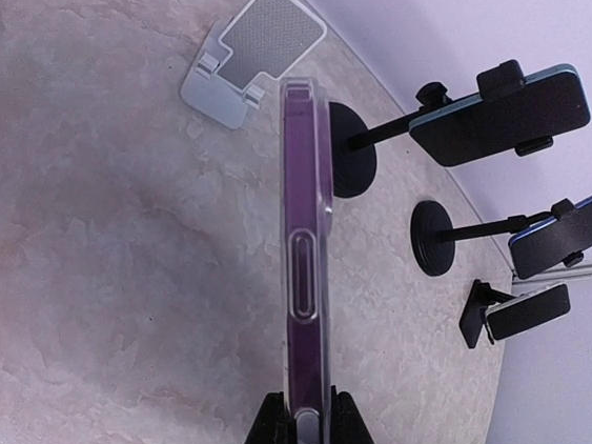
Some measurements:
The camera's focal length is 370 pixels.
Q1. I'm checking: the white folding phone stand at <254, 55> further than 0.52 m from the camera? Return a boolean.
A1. False

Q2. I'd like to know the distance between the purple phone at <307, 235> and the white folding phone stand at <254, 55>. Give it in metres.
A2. 0.253 m

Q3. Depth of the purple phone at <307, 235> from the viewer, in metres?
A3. 0.073 m

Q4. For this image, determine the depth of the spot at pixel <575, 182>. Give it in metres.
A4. 0.531 m

